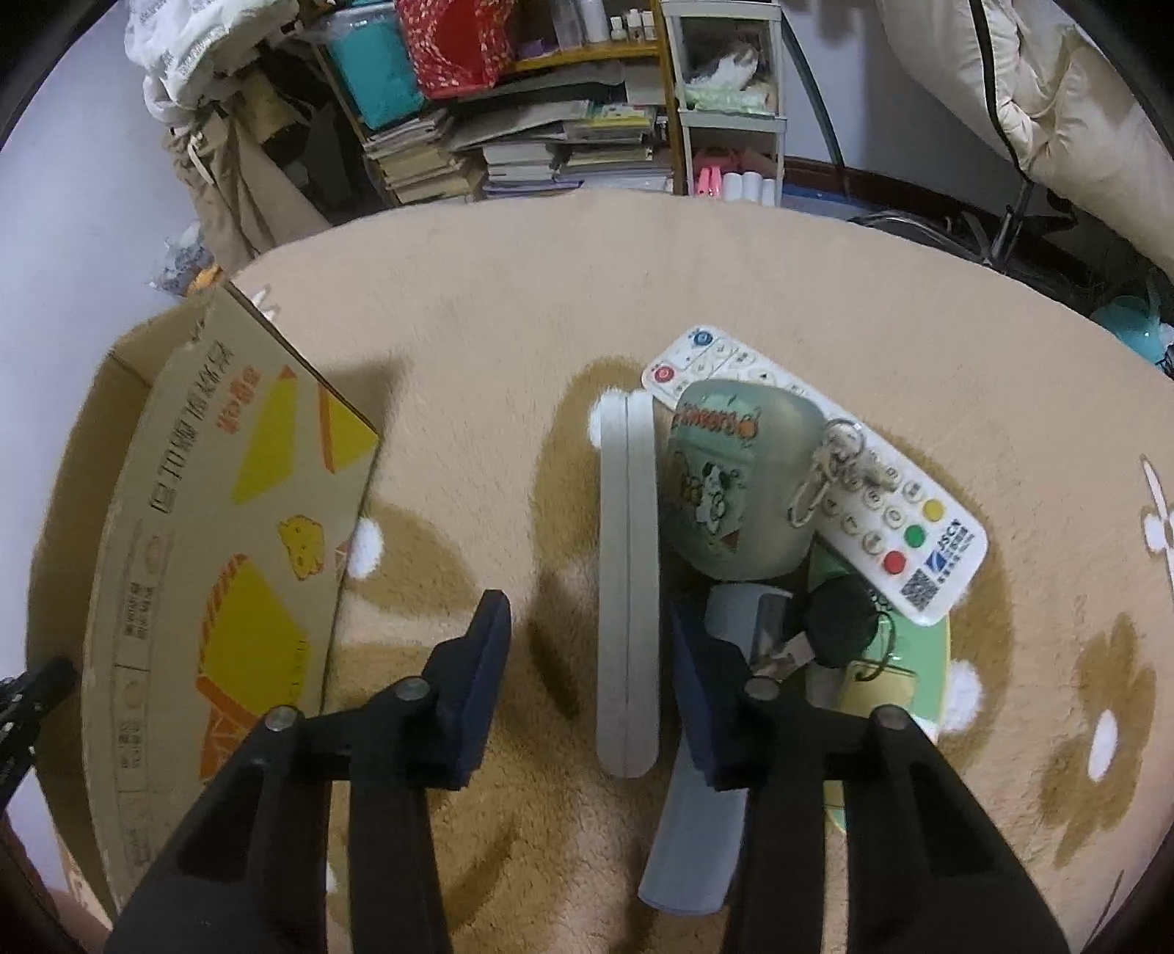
Input: If the white remote were in the middle of the frame, which direction, right or left, would the camera turn to put the grey bar there instead?
Output: left
Input: To shift the view from the grey bar toward the white remote, should the camera pan left or right?
Output: right
